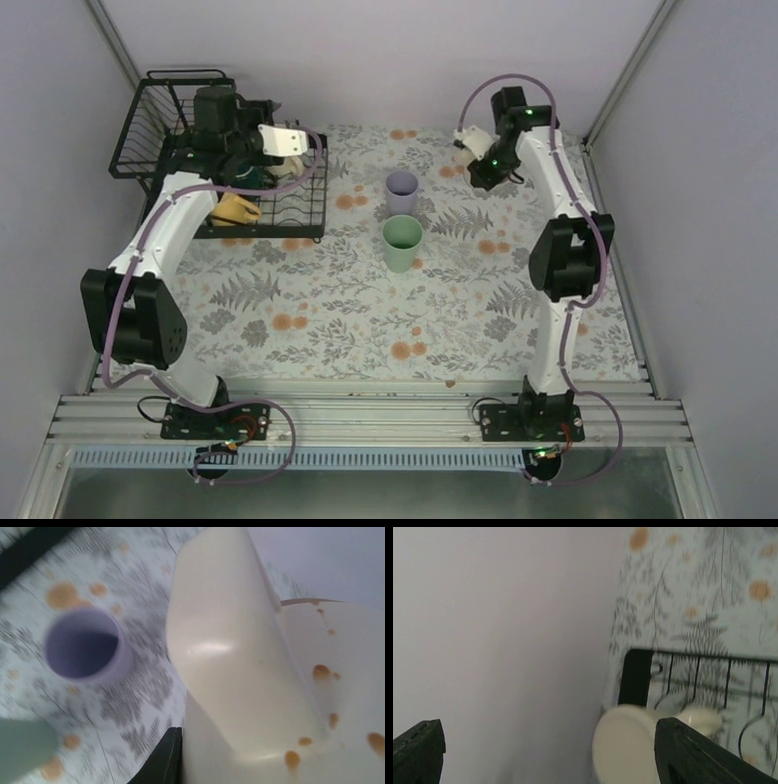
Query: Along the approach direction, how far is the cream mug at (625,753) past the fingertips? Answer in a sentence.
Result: In the gripper's forward direction, the gap from the tips to the cream mug at (625,753) measures 15.5 centimetres.
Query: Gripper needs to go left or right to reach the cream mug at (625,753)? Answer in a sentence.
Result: To center on the cream mug at (625,753), the arm must translate right.
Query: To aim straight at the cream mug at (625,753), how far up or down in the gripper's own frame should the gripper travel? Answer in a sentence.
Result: The gripper's vertical error to the cream mug at (625,753), expressed in its own frame, is 17.8 centimetres down.
